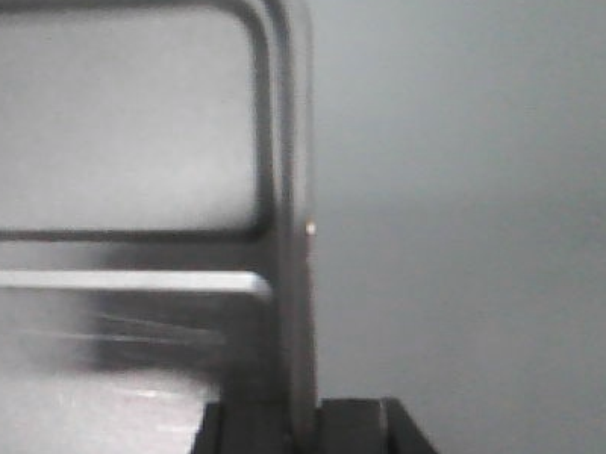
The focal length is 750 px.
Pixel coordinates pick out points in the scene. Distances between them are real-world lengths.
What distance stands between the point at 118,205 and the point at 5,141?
0.02 metres

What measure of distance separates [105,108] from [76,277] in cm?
3.1

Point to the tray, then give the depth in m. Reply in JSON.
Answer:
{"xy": [38, 214], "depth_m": 0.139}

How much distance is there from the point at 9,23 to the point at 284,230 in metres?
0.06

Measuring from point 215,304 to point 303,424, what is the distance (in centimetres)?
2.9

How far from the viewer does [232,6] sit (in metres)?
0.12

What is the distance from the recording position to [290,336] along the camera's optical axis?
4.78 inches

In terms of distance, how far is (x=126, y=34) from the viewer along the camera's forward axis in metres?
0.13

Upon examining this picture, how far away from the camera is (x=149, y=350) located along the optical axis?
0.437ft

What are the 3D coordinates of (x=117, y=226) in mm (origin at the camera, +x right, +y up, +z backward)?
(-34, 0, -136)

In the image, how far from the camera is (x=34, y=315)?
13.7 cm

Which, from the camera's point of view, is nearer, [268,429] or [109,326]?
[268,429]

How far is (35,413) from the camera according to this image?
14.1cm

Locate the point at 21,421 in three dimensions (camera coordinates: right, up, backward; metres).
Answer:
(-0.053, -0.037, -0.142)

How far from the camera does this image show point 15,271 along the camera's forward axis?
13.8cm

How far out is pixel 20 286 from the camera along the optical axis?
0.447 feet

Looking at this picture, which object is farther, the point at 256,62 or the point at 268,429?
the point at 256,62
